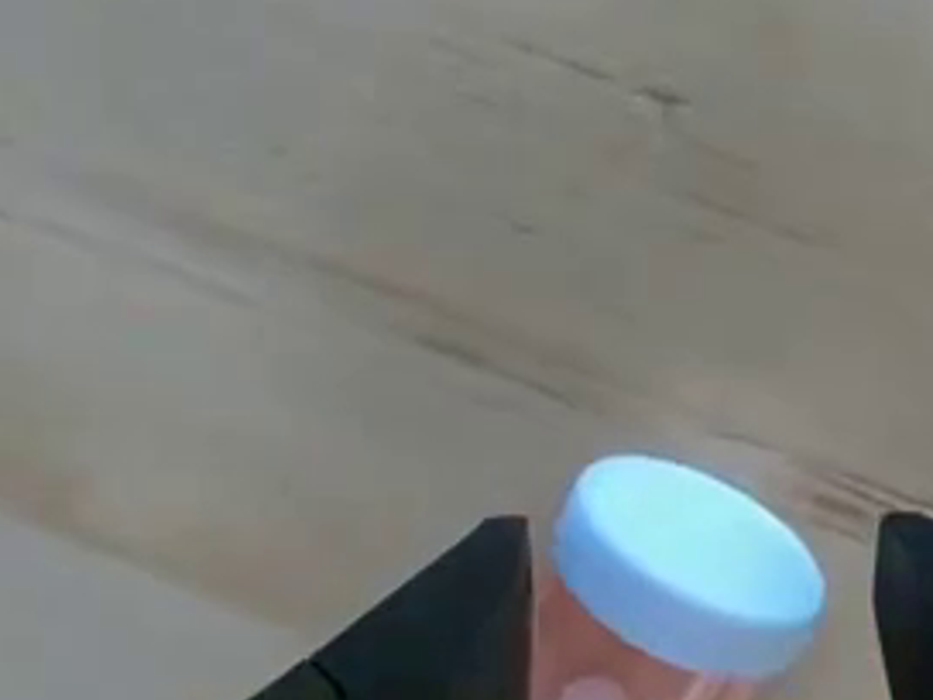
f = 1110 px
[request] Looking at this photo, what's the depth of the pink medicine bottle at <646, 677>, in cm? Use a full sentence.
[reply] The distance between the lens and the pink medicine bottle at <646, 677> is 11.9 centimeters.
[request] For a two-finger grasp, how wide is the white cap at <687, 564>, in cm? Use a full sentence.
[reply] Side to side, the width of the white cap at <687, 564> is about 2.0 centimeters.
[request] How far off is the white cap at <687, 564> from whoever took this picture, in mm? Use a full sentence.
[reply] From where the picture was taken, the white cap at <687, 564> is about 110 millimeters away.
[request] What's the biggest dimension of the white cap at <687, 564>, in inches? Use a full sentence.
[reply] The overall length of the white cap at <687, 564> works out to 1.1 inches.
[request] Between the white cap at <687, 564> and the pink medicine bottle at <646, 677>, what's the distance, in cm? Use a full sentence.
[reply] Taking depth into account, the white cap at <687, 564> and the pink medicine bottle at <646, 677> are 1.7 centimeters apart.
